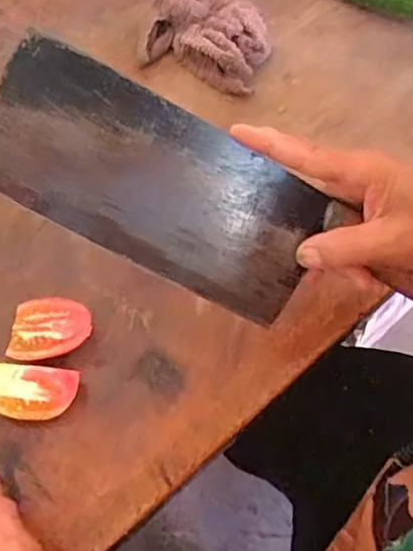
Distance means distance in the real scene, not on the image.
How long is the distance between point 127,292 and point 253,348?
0.099 metres

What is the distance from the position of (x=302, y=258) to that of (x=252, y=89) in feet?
0.733

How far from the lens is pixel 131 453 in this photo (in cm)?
42.1

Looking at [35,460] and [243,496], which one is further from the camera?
[243,496]

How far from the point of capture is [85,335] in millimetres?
431

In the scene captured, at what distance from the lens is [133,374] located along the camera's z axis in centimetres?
44.4

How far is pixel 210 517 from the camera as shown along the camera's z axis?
986mm

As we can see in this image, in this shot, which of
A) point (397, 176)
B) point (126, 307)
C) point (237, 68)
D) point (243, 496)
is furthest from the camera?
point (243, 496)

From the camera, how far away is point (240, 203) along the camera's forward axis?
0.361m

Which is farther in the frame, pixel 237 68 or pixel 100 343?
pixel 237 68

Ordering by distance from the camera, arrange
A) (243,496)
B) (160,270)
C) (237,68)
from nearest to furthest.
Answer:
1. (160,270)
2. (237,68)
3. (243,496)

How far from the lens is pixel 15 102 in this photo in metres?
0.323

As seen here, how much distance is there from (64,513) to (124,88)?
0.258 meters

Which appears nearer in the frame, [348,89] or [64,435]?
[64,435]

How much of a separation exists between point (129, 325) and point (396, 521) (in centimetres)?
21.9

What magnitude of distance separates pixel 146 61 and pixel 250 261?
26.1 centimetres

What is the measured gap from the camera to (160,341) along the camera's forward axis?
1.479ft

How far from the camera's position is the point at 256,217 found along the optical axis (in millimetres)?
365

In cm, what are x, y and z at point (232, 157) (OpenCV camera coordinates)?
(1.5, -6.7, 34.5)

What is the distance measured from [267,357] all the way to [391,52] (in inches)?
12.30

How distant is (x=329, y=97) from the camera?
533 mm

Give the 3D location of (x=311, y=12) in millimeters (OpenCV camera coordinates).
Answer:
(101, -252, 566)

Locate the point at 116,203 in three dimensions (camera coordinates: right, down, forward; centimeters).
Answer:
(-5.2, -4.2, 35.7)
